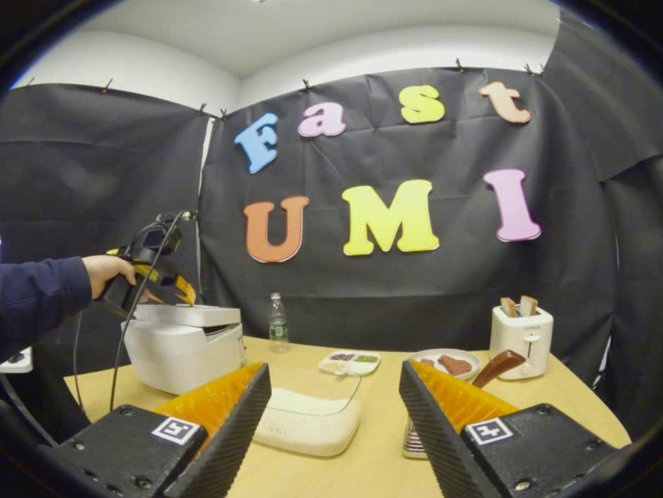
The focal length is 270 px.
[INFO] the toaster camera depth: 41.3 cm
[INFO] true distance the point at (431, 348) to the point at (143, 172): 172.8 cm
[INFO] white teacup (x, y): No white teacup visible
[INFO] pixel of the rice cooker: (185, 347)
